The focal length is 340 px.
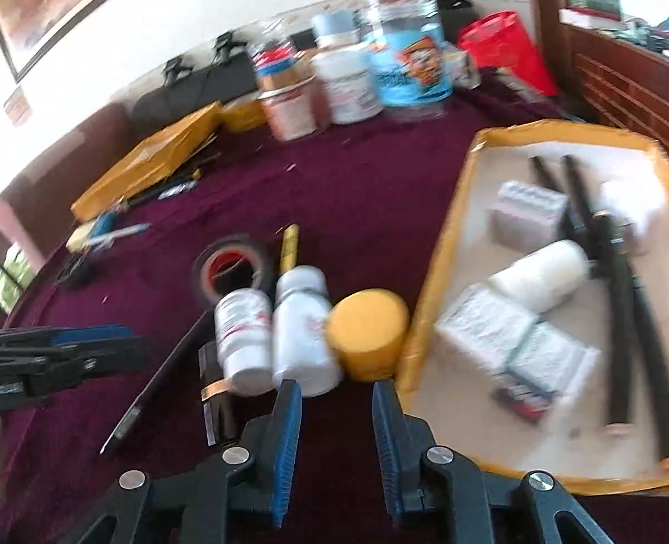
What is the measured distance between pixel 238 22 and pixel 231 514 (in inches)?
74.78

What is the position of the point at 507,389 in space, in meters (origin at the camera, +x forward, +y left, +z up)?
(0.135, -0.079, -0.051)

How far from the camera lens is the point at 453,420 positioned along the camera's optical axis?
5.99 inches

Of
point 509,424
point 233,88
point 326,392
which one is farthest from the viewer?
point 233,88

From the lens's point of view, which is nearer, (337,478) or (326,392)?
(337,478)

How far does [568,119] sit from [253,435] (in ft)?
1.570

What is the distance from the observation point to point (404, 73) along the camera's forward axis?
37.2 centimetres

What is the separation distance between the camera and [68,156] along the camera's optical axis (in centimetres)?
120.6

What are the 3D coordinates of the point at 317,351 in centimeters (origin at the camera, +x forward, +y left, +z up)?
(16.8, 0.9, -4.0)

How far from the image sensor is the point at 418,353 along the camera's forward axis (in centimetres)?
15.1

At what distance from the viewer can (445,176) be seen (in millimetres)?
308

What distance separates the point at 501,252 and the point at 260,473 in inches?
8.30

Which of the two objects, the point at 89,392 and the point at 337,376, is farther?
the point at 89,392

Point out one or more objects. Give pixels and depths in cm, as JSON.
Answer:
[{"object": "yellow-rimmed tray", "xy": [447, 239], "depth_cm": 19.0}, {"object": "yellow tub", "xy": [368, 334], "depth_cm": 16.7}]

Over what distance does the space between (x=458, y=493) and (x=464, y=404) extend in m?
0.107

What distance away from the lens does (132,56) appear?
140.3 cm

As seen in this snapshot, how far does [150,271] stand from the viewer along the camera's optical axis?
1.080 feet

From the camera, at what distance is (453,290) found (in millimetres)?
208
